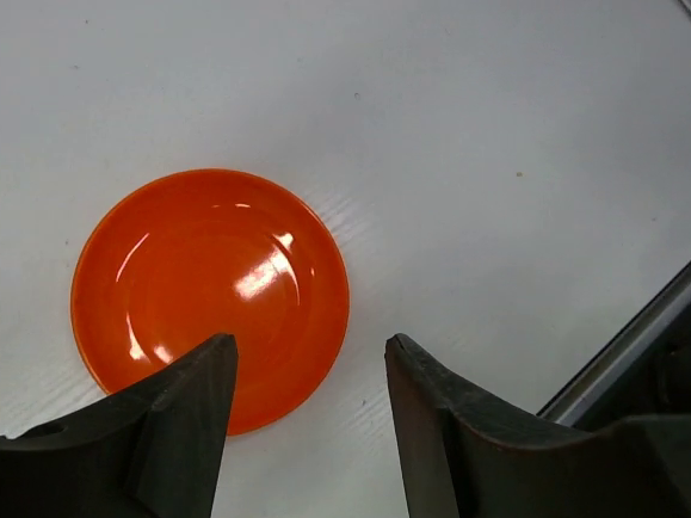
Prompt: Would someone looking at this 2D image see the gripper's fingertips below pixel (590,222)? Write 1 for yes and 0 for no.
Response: 1.

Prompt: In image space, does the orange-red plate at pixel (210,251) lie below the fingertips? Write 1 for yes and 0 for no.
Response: 0.

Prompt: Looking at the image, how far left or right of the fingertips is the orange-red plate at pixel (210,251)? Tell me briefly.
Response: About 65 millimeters left, I think.

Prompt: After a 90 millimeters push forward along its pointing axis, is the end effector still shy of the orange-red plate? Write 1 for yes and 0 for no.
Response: 1

